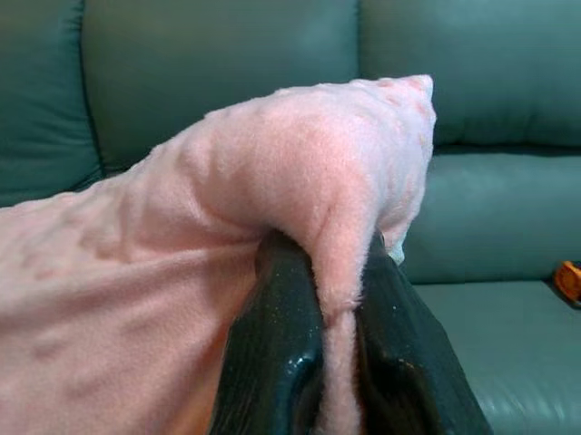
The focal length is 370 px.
Query: Please verify whether the lens is less than 360 millimetres from point column 349, row 27. (Y/N)
Result: N.
Query: Point column 14, row 271: how much farther than point column 158, row 402? Give it in millimeters. Just the number.
Result: 46
Query: How far do you reckon point column 358, row 344 is from point column 14, row 271? Give it in millimeters. Just the number.
Result: 139
Query: What's the z-distance of point column 358, row 344 from the camera? Give it in millimeters. Just the number.
Result: 63
Query: which is nearer, point column 33, row 403 or point column 42, row 217
Result: point column 33, row 403
Query: How far is point column 158, row 402 located from point column 349, row 27? Give it in millimeters. Just the number.
Result: 724
Query: Not the pixel distance, the real one: how far is point column 162, row 335 from point column 33, row 403? Give it in millimeters. Just the number.
Result: 42
Query: I want to know how far point column 162, row 335 is from the camera. Give it in millimeters. Just the number.
Result: 100
